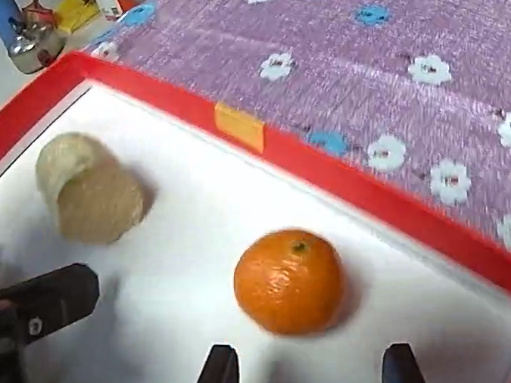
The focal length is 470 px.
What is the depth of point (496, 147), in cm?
18.9
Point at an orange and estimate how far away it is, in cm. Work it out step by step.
Pixel: (288, 283)
Opposite edges: (233, 282), (346, 282)
Apparent size = 346 - 233 = 113 px
Actual size: about 3.4 cm
Depth = focal length * actual size / apparent size = 470 * 3.4 / 113 = 14.1 cm
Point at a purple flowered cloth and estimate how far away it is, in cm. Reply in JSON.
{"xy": [464, 45], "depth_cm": 22.5}
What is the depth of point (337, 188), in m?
0.168
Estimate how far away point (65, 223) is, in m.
0.158
